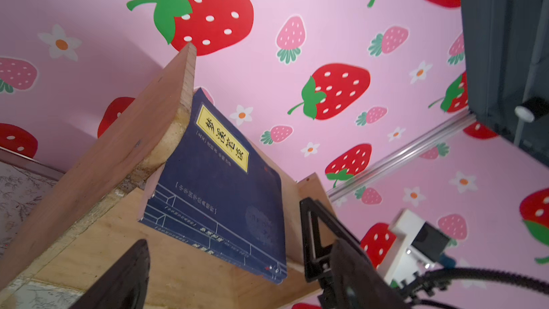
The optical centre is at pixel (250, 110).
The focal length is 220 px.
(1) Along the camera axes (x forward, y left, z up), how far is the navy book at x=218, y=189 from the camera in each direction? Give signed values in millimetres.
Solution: (225, 23, -63)
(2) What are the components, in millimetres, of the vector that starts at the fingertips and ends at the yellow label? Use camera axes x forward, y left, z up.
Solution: (169, 37, 49)
